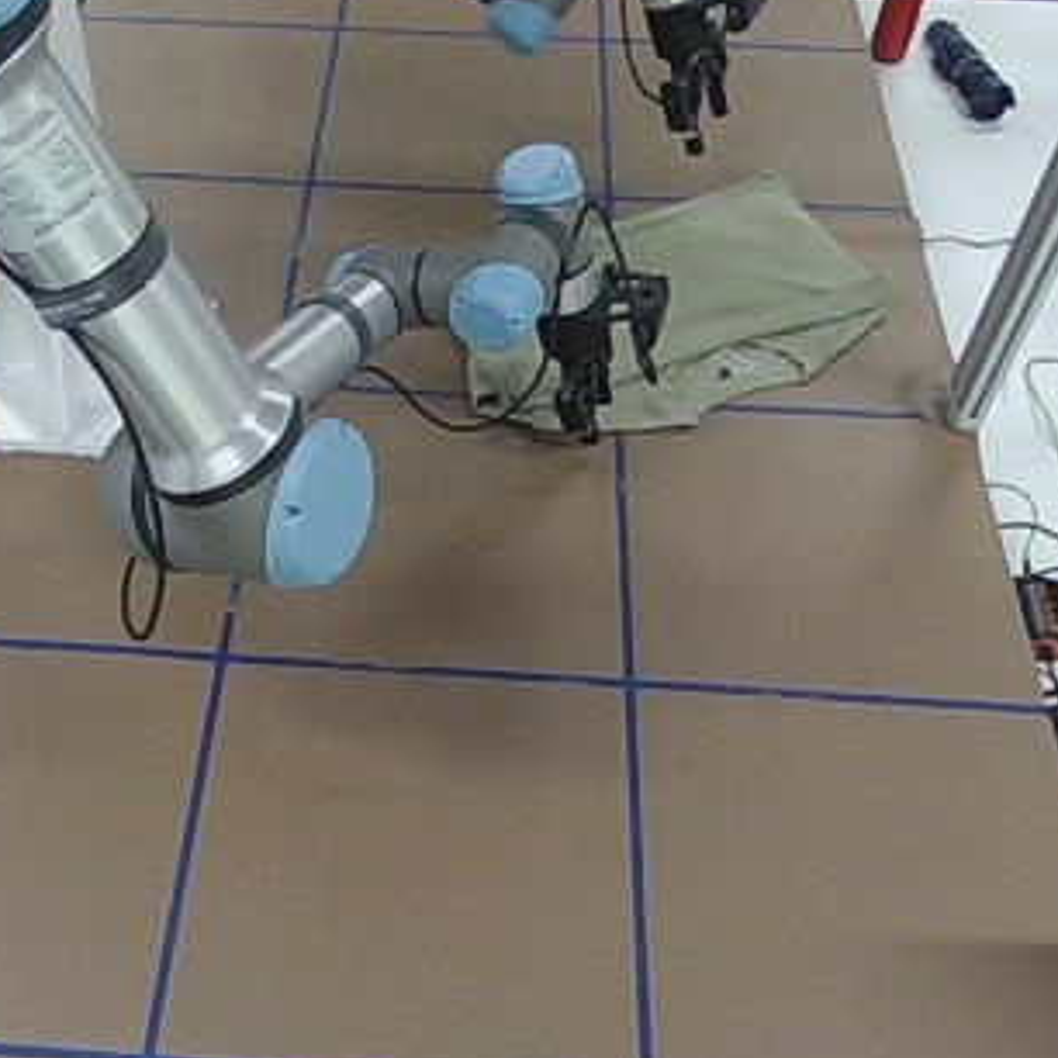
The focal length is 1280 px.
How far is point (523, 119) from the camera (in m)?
1.81
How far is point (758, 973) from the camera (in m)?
1.07
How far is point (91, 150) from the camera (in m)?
0.69
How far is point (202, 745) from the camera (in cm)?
119.7
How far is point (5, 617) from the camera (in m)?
1.29
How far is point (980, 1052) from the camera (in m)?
1.03
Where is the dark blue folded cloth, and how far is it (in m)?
(969, 70), 2.023 m
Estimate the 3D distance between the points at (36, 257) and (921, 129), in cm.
174.4
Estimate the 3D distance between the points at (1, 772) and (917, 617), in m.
0.91
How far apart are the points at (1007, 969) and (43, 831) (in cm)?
84.0
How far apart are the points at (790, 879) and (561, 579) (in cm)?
38.6
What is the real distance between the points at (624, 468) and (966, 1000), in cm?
65.4
